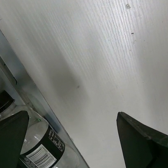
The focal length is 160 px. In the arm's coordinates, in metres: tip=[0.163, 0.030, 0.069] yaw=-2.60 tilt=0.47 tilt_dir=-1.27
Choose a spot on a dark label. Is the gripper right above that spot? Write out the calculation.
Dark label: pixel (38, 149)
Where the gripper would land: (67, 89)
Gap right in the image ≈ -0.040 m
Gap up in the image ≈ -0.060 m
Image right, in the arm's axes = (cos(yaw), sin(yaw)) = (cos(-2.60), sin(-2.60)) = (-0.857, -0.516)
Image up, in the arm's axes = (-sin(yaw), cos(yaw)) = (0.516, -0.857)
Move = gap right × image right + gap up × image up = -0.040 × (-0.857, -0.516) + (-0.060) × (0.516, -0.857) = (0.003, 0.072) m
Goal = tip + move = (0.163, 0.030) + (0.003, 0.072) = (0.166, 0.102) m
Length of the move = √(0.003² + 0.072²) = 0.072 m
Lined up (within 0.02 m)? 0.072 ≥ 0.02, so no
